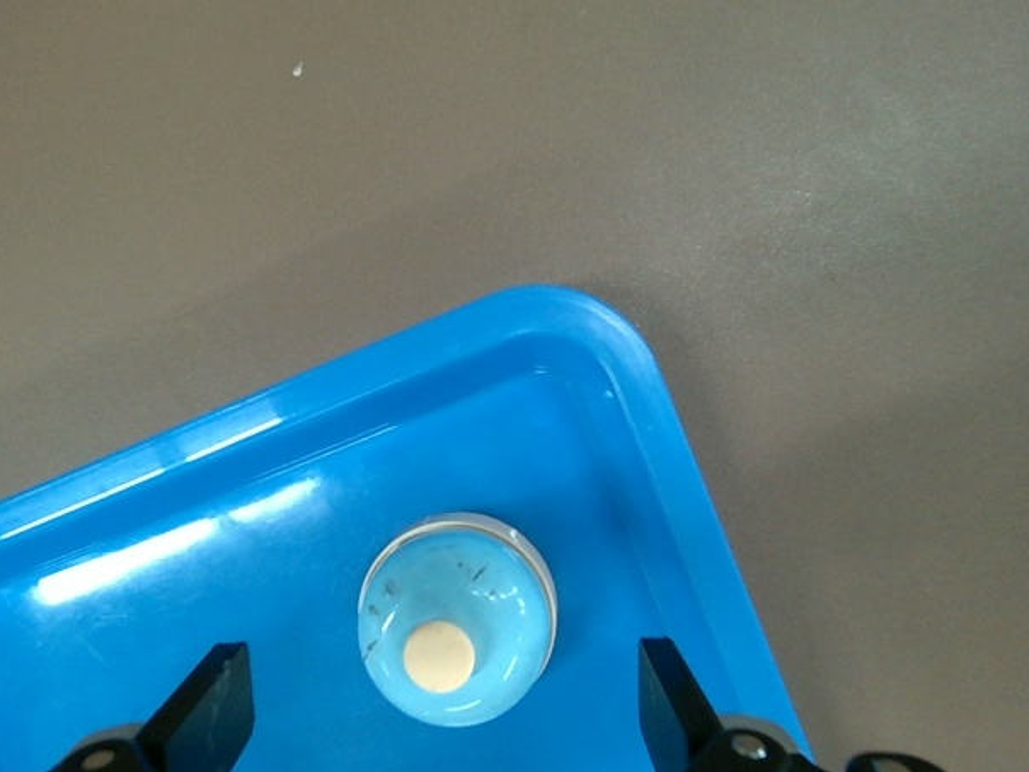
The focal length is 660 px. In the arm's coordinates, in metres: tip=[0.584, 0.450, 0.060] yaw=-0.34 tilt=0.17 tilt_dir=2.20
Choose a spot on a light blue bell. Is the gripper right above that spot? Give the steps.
Light blue bell: pixel (455, 621)
Spot straight below the gripper: (456, 629)
Error right in the image ~ 0.000 m
Error up in the image ~ 0.001 m
Image right, in the arm's axes = (cos(yaw), sin(yaw)) = (cos(-0.34), sin(-0.34)) = (0.943, -0.333)
Image up, in the arm's axes = (-sin(yaw), cos(yaw)) = (0.333, 0.943)
Move = error right * image right + error up * image up = 0.000 * (0.943, -0.333) + 0.001 * (0.333, 0.943) = (0.000, 0.001) m
Target = tip + move = (0.584, 0.450) + (0.000, 0.001) = (0.584, 0.451) m
Distance to move = sqrt(0.000**2 + 0.001**2) = 0.001 m
Lined up (within 0.02 m)? 0.001 < 0.02, so yes
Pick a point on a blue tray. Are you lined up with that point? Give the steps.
Blue tray: pixel (653, 392)
Spot straight below the gripper: (456, 629)
Error right in the image ~ 0.055 m
Error up in the image ~ 0.064 m
Image right, in the arm's axes = (cos(yaw), sin(yaw)) = (cos(-0.34), sin(-0.34)) = (0.943, -0.333)
Image up, in the arm's axes = (-sin(yaw), cos(yaw)) = (0.333, 0.943)
Move = error right * image right + error up * image up = 0.055 * (0.943, -0.333) + 0.064 * (0.333, 0.943) = (0.073, 0.042) m
Target = tip + move = (0.584, 0.450) + (0.073, 0.042) = (0.657, 0.492) m
Distance to move = sqrt(0.073**2 + 0.042**2) = 0.084 m
Lined up (within 0.02 m)? 0.084 >= 0.02, so no
